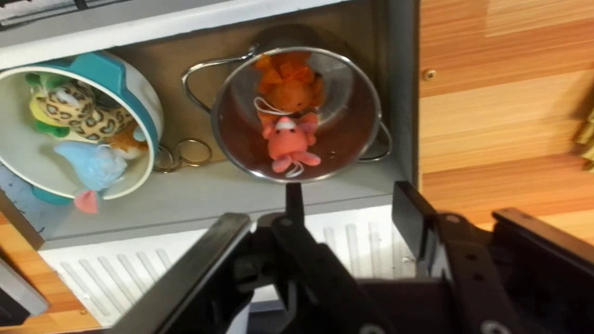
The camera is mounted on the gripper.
Query: From the pink plushie near (289, 136) to the leopard-print plushie near (95, 121): what is the 3D move in camera-relative left/right, up/down and forward/back? In centimetres, please.
Result: left: 15.0 cm, then up: 0.9 cm, then back: 2.7 cm
Query: Can you tell me if the leopard-print plushie near (95, 121) is narrow enough for a gripper that opens to 2 cm? Answer yes or no.
Result: no
